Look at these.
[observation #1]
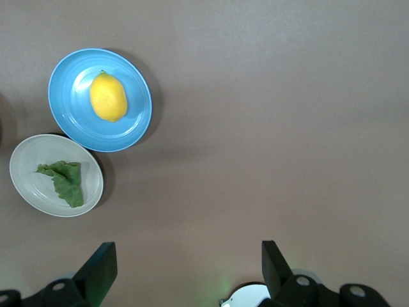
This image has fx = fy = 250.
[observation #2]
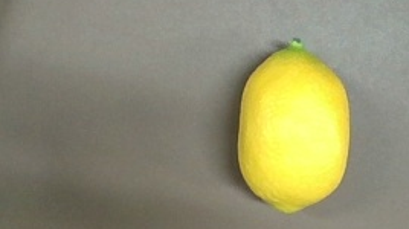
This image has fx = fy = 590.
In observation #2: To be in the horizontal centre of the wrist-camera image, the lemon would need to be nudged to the left.
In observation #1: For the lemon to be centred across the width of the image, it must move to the right.
